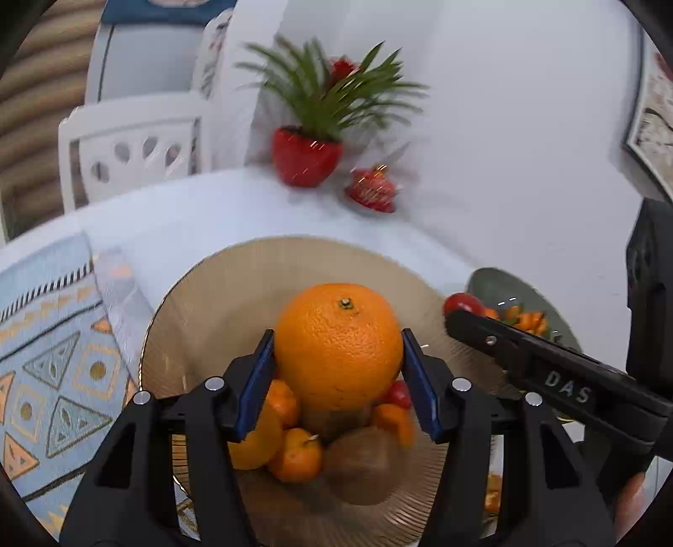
To pick up the large orange, how wide is it across?

5.1 cm

Range to the large orange?

8.9 cm

Between the kiwi at (362,463) and the amber ribbed bowl at (210,303), what's the distance?

16.0 cm

